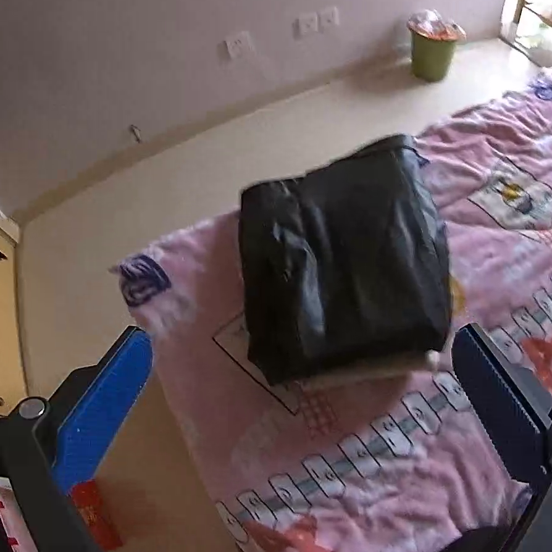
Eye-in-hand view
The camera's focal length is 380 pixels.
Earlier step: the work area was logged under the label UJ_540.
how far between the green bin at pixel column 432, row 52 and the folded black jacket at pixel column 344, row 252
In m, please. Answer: 1.294 meters.
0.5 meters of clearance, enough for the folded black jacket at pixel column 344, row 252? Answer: Yes.
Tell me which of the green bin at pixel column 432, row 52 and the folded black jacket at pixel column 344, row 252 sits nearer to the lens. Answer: The folded black jacket.
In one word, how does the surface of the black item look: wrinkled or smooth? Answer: Wrinkled
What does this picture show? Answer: A black, leather-like item lies on a pink patterned blanket between two blue-padded gripper fingers, with a green bin near the wall behind.
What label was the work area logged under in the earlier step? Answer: The work area was logged under the label UJ_540.
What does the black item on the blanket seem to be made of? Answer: Leather or a leather-like material
